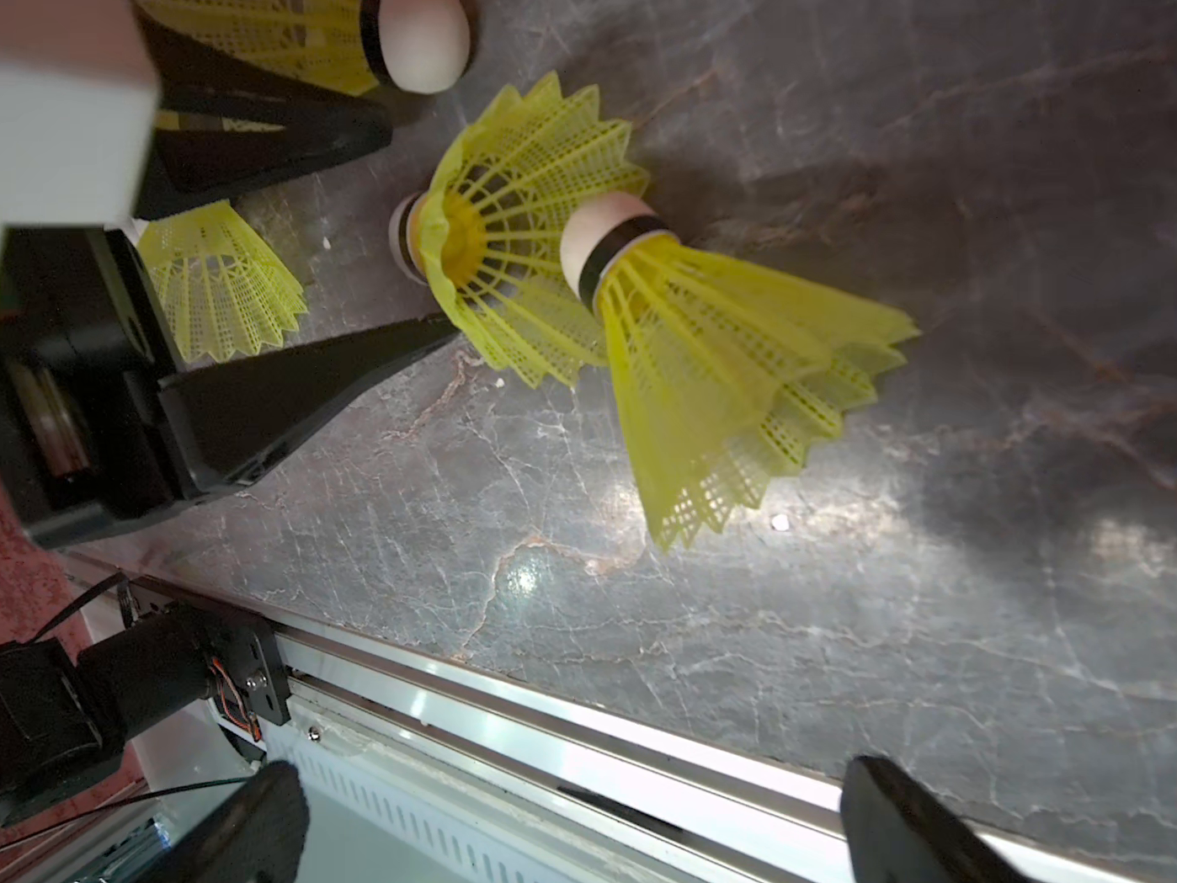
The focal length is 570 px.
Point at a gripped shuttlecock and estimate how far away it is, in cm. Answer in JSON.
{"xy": [534, 159], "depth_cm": 14.5}
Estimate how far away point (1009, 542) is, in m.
0.130
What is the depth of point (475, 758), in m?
0.278
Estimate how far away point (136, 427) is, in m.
0.129
